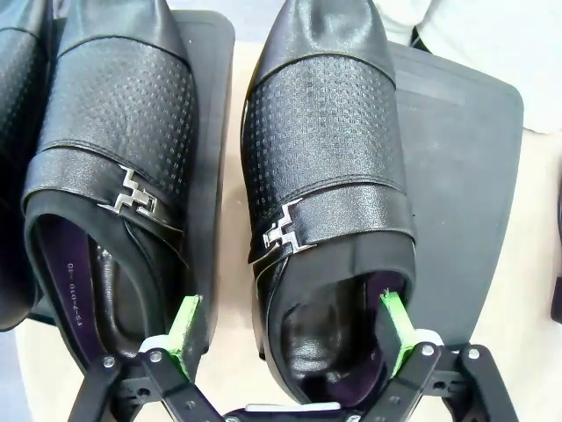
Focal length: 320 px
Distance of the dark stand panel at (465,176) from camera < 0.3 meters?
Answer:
yes
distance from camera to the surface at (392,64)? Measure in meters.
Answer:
Maybe 0.167 meters.
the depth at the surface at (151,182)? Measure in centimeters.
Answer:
Estimated at 14.3 centimeters.
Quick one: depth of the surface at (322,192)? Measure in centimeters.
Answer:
Somewhere near 13.6 centimeters.
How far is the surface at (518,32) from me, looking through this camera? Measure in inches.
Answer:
That's 12.5 inches.
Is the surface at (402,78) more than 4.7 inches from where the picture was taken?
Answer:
yes
